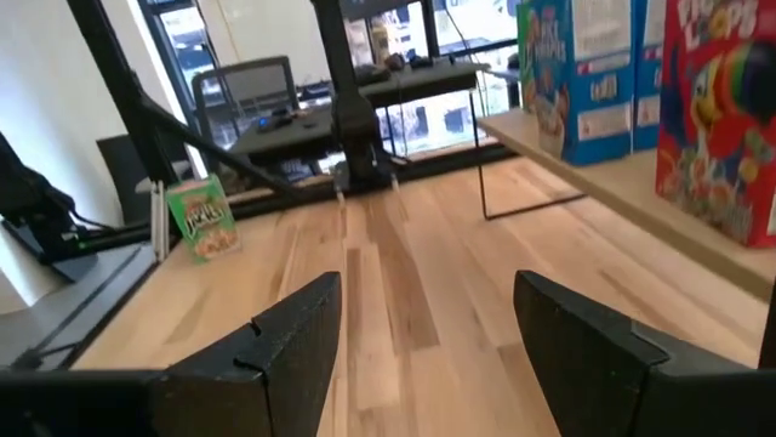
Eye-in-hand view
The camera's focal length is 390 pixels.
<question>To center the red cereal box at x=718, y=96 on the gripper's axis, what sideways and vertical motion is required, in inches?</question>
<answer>It's 5.1in right and 1.8in up in the gripper's frame.</answer>
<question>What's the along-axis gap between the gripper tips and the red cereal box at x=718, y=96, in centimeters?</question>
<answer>Around 8.1cm to go.</answer>
